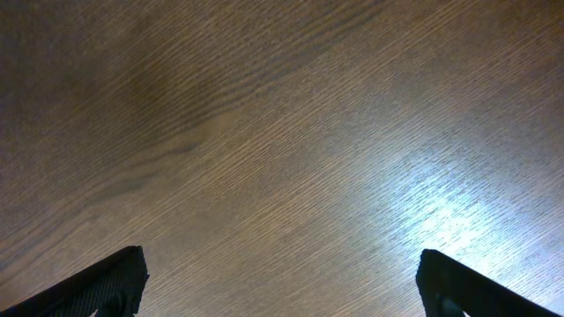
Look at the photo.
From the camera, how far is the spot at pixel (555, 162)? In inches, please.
roughly 8.8 inches
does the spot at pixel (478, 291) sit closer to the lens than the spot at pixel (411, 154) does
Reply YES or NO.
YES
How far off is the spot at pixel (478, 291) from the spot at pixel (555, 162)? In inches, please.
roughly 9.3 inches
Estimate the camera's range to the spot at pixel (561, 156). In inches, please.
roughly 8.8 inches
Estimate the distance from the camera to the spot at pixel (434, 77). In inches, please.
roughly 8.3 inches
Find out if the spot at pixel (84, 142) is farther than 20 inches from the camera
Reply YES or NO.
NO
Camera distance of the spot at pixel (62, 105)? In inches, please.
roughly 8.2 inches
